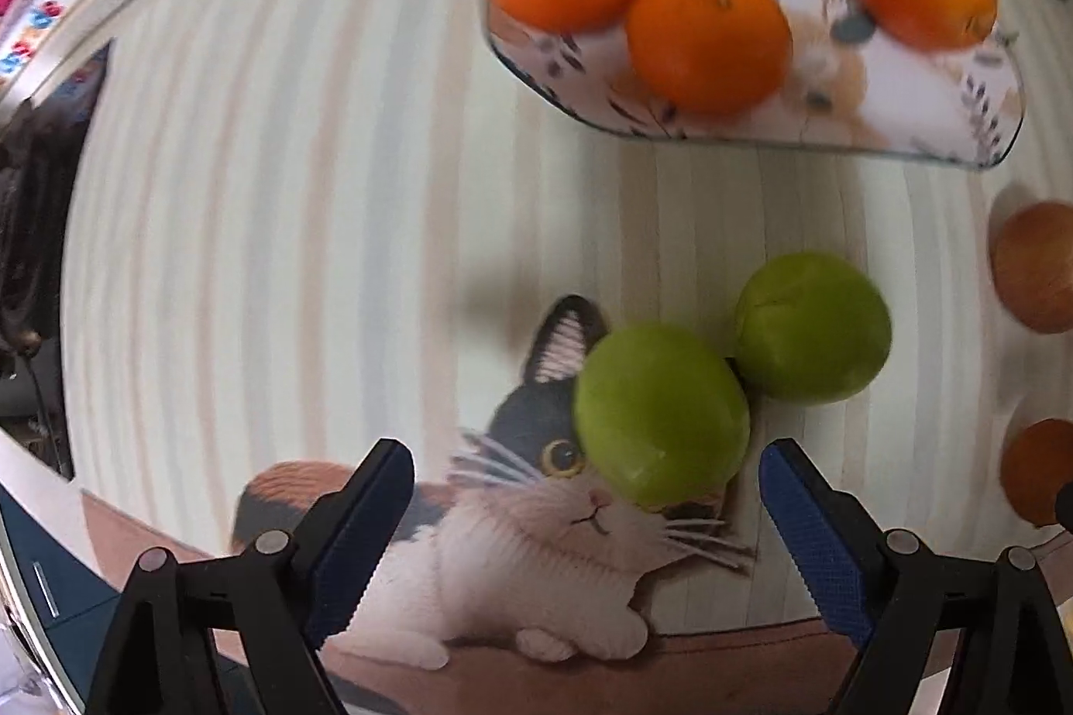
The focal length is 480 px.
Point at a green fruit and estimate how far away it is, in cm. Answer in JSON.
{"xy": [659, 410], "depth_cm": 13.4}
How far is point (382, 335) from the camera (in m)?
0.188
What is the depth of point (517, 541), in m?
0.180
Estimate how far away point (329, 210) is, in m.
0.192
